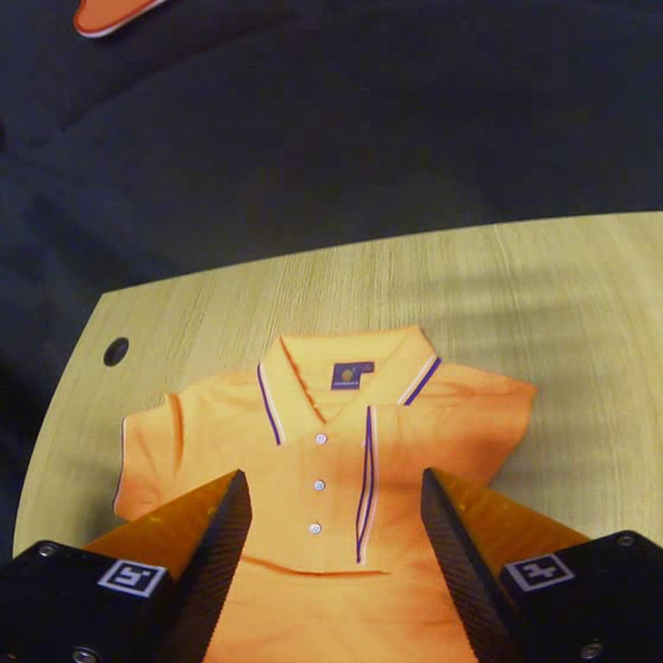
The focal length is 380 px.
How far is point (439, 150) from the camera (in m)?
0.315
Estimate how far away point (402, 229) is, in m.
0.429
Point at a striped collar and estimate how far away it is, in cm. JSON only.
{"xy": [299, 358], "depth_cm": 37.1}
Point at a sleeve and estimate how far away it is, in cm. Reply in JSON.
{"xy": [150, 426], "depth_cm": 38.0}
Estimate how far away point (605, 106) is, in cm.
21.7
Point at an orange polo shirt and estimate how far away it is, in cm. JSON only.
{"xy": [336, 587], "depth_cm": 21.8}
